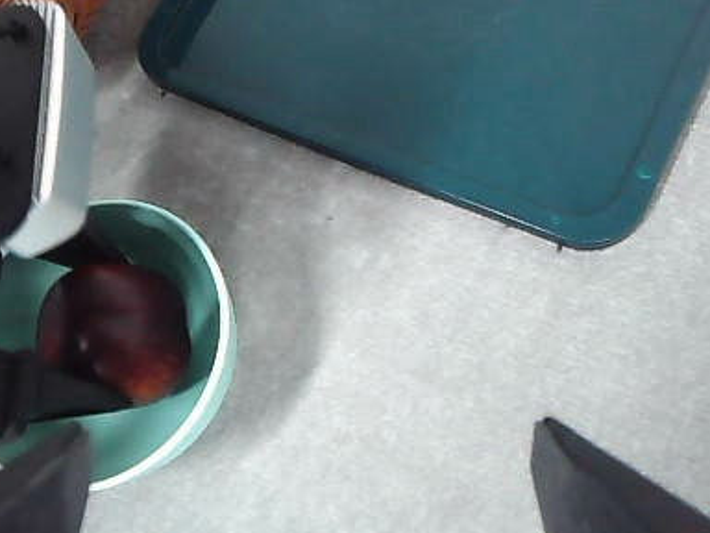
**If the teal bowl @ x=137, y=439 were pushed a little toward the left edge of the frame, would it get farther from the centre?
A: yes
B: no**
A

**If I'm setting the apple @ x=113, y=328 down, will it need less room than the dark tray @ x=500, y=47?
A: no
B: yes**
B

**Lit by the same flash from equal distance, which of the apple or the dark tray @ x=500, y=47 would block more of the light?
A: the dark tray
B: the apple**
A

**Turning the photo upside down by flipping it top to bottom, on which side would the apple appear, left or right?
A: left
B: right**
A

